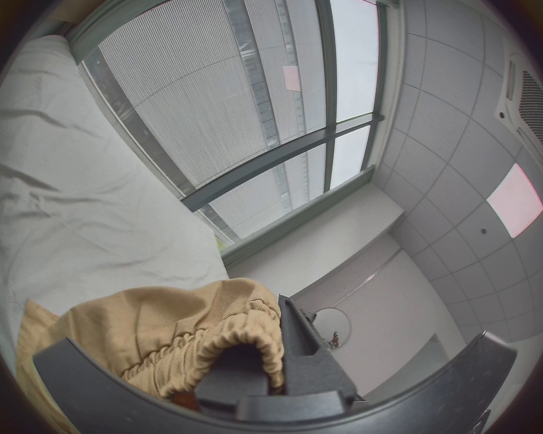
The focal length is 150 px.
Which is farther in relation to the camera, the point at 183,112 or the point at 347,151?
the point at 347,151

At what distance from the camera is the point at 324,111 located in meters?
1.295

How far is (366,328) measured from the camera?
179.5 cm

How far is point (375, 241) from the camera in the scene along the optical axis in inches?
83.86

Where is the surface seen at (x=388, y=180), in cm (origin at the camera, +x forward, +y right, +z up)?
(197.7, 184.4, 57.4)

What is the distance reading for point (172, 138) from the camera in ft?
2.895

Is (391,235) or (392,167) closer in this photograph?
(392,167)

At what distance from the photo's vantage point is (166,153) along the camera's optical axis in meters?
0.930

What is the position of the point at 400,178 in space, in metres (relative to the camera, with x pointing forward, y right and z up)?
(1.754, 1.875, 0.563)

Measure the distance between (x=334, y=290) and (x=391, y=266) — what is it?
1132 millimetres

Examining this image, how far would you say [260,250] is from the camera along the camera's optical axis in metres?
2.118

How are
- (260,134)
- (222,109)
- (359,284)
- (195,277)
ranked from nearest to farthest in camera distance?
(195,277) → (222,109) → (260,134) → (359,284)

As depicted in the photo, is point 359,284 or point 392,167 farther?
point 359,284

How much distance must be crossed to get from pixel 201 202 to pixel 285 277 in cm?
136.8

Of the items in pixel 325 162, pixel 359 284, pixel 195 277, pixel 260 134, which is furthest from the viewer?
pixel 359 284

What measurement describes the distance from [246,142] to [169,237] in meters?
0.961

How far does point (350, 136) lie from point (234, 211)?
5.583ft

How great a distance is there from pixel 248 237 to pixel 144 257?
1.427 m

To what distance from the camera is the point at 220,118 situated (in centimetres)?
96.8

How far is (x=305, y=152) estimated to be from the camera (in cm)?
150.3

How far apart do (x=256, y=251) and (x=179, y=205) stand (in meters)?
1.267

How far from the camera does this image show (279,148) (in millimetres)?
1385

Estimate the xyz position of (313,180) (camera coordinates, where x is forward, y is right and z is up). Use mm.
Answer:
(1882, 535, 473)
